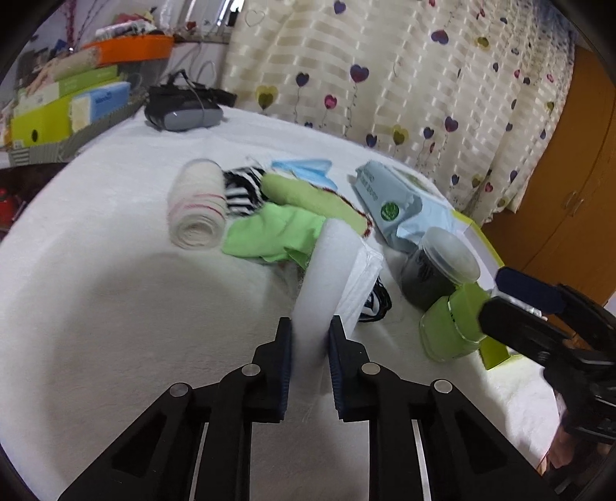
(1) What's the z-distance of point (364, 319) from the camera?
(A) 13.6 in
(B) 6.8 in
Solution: B
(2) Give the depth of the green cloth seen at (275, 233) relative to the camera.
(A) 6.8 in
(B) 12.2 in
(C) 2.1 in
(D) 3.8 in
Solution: A
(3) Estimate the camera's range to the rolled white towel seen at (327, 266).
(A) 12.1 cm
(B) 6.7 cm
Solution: A
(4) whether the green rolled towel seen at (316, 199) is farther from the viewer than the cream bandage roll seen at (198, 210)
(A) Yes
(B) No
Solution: A
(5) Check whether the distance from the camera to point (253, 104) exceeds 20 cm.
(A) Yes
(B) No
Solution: A
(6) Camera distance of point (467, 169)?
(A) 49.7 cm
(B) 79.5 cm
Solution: B
